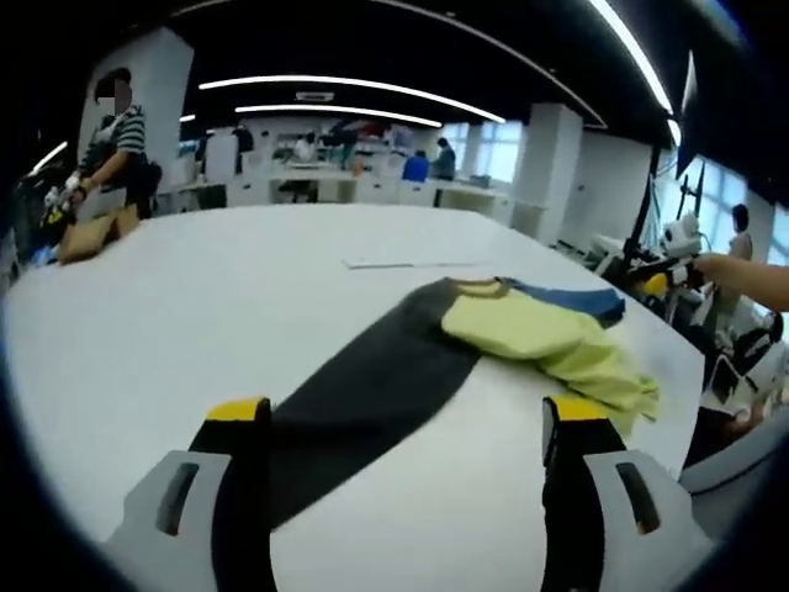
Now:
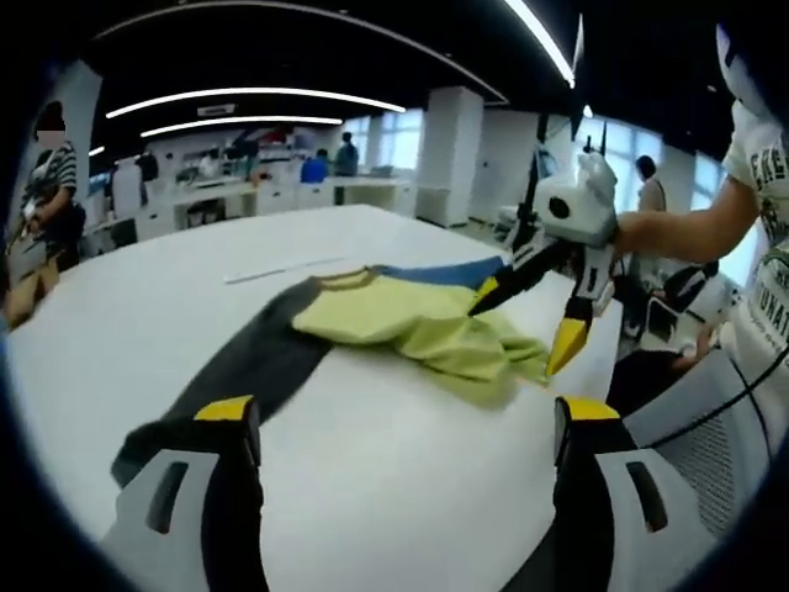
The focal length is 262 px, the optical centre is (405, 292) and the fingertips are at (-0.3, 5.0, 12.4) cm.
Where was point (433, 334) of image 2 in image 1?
[585, 359]
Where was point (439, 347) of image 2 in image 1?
[587, 372]
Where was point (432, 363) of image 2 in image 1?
[576, 386]
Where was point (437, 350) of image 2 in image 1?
[585, 375]
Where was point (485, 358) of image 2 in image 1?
[626, 389]
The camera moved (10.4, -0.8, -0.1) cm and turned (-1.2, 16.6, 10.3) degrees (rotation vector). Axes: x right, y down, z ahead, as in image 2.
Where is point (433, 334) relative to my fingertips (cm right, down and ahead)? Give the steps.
Same point in image 1: (585, 359)
Lens distortion: too large to triangulate
Depth by eye ≈ 29.3 cm
Right of the camera = (x - centre x) · depth / focal length = (433 - 405) · 29.3 / 262 = 3.1 cm
Down from the camera = (y - centre y) · depth / focal length = (334 - 292) · 29.3 / 262 = 4.7 cm
From the fingertips = (right, down, depth) - fingertips = (3.1, 4.7, 29.3) - (-0.3, 5.0, 12.4) = (3.4, -0.3, 16.9) cm
Would the fingertips close on that exact spot? no
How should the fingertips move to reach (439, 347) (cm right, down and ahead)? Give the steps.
Same point in image 1: (587, 372)
Lens distortion: too large to triangulate
Depth by eye ≈ 28.4 cm
Right of the camera = (x - centre x) · depth / focal length = (439 - 405) · 28.4 / 262 = 3.7 cm
Down from the camera = (y - centre y) · depth / focal length = (347 - 292) · 28.4 / 262 = 6.0 cm
From the fingertips = (right, down, depth) - fingertips = (3.7, 6.0, 28.4) - (-0.3, 5.0, 12.4) = (4.0, 1.0, 16.0) cm
Would the fingertips close on that exact spot? no
